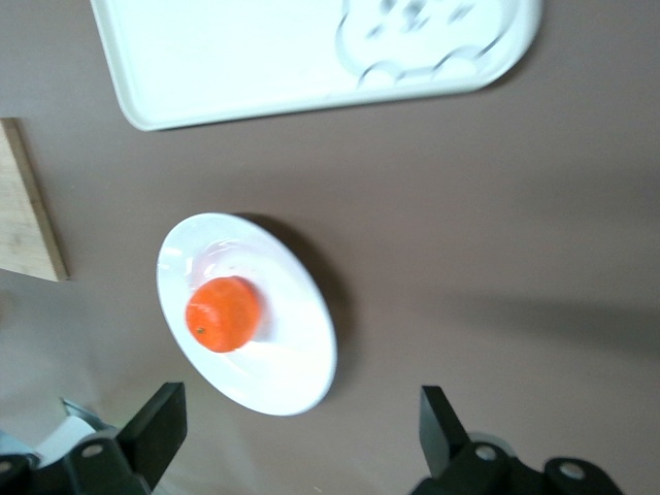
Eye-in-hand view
- 3D dist the spot at pixel (417, 329) to the spot at pixel (611, 305) (cm): 13.7
- the spot at pixel (551, 120) to the spot at pixel (110, 101) straight line (cm): 41.8
- the spot at pixel (487, 405) camera depth (cm): 32.3
- distant one of the spot at pixel (417, 329), the spot at pixel (551, 120): spot at pixel (417, 329)
- the spot at pixel (611, 305) observed depth (cm): 25.4
- the spot at pixel (110, 101) camera depth (cm): 42.1
- the spot at pixel (390, 340) distance from viewpoint (cm): 34.8
